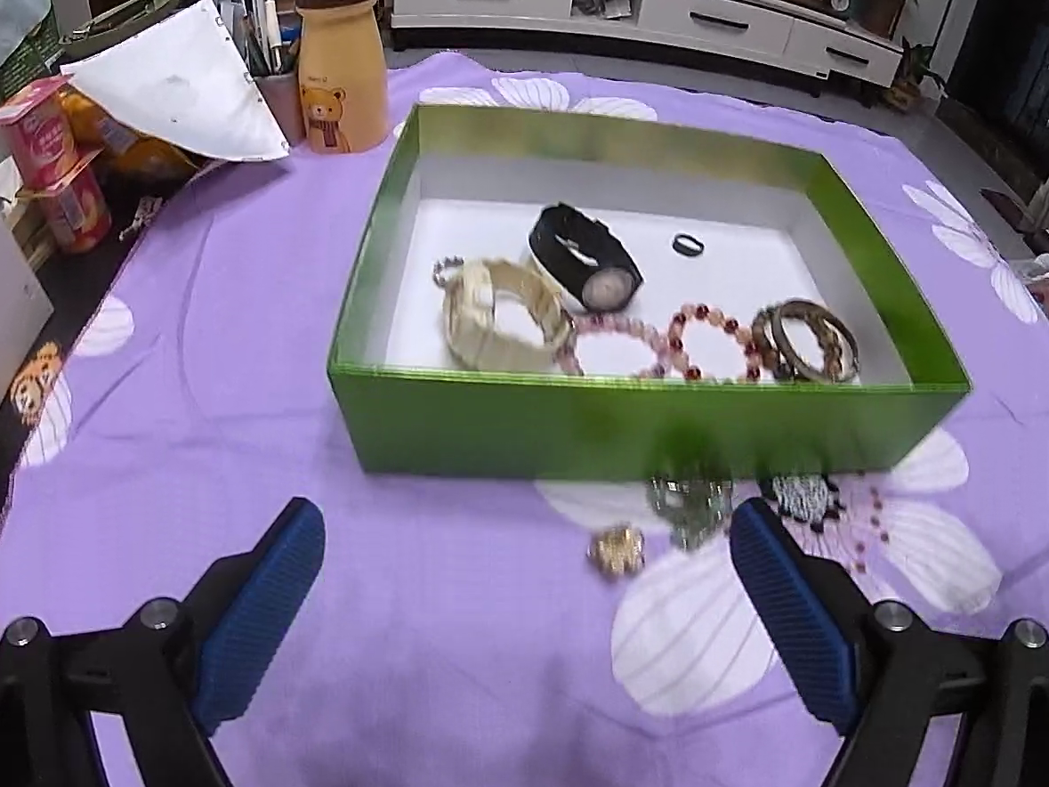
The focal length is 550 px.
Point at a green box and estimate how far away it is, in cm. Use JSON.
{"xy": [458, 423], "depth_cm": 19.4}
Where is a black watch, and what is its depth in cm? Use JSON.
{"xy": [576, 262], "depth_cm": 27.8}
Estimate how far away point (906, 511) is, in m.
0.229
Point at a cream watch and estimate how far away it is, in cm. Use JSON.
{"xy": [472, 286], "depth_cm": 24.5}
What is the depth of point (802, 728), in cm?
16.2
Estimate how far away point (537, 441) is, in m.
0.204
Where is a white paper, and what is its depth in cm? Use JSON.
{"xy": [176, 81], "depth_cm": 32.9}
